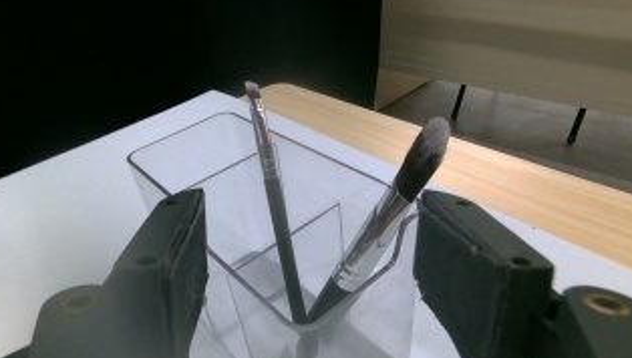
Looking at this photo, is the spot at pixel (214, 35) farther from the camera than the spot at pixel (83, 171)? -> yes
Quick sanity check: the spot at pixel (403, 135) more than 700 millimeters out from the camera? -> no
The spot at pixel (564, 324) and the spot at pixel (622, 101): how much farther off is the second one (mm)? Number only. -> 1159
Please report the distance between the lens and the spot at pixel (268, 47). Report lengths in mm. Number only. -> 987
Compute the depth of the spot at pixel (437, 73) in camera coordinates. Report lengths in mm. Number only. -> 1562
